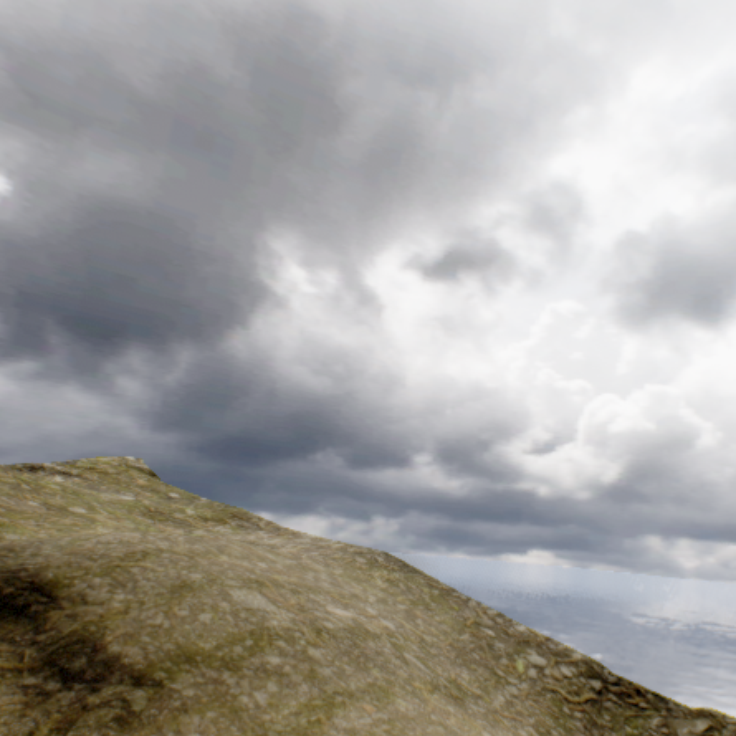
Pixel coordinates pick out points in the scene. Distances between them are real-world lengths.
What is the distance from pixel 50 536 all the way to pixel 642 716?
29.7 meters

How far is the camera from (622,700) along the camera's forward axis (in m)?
25.3

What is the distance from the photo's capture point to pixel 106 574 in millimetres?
18436

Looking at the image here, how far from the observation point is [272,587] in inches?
816

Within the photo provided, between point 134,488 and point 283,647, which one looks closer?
point 283,647

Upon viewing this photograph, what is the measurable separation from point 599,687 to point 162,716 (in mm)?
23762

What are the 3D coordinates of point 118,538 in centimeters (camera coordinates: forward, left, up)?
(2130, 952, -689)

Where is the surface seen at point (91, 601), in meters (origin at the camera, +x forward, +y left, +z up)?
(16.83, 8.36, -7.39)

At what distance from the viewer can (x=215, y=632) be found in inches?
630

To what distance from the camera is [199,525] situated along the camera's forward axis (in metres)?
38.8

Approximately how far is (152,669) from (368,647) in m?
8.42

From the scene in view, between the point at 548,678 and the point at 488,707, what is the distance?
6.84 m

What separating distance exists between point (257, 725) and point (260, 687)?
57.5 inches

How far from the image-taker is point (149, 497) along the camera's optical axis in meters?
44.3

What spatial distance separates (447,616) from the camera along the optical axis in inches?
1165

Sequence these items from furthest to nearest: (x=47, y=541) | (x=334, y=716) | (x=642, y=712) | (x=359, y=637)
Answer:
1. (x=642, y=712)
2. (x=47, y=541)
3. (x=359, y=637)
4. (x=334, y=716)

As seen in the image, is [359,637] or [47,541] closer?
[359,637]

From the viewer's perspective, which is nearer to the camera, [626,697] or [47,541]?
[47,541]

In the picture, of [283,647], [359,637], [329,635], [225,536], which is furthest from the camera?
[225,536]

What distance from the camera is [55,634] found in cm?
1524

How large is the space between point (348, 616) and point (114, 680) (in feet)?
34.2

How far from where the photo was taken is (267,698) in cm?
1387

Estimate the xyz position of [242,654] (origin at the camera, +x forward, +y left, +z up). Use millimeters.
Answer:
(15415, 3591, -8564)
